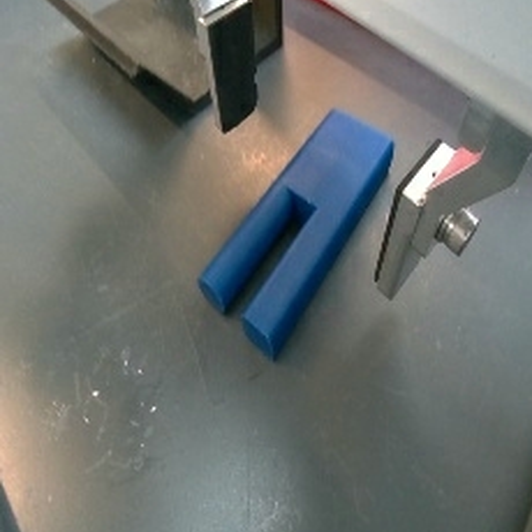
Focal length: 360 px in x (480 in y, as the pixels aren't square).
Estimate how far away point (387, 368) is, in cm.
14.0
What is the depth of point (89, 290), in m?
0.160
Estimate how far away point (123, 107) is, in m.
0.220
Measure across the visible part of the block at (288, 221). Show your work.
Physical size ≈ 3.9 cm
Edge pixels: (258, 203), (339, 252)
Size in pixels = √((339 - 258)² + (252 - 203)²) = 95 px
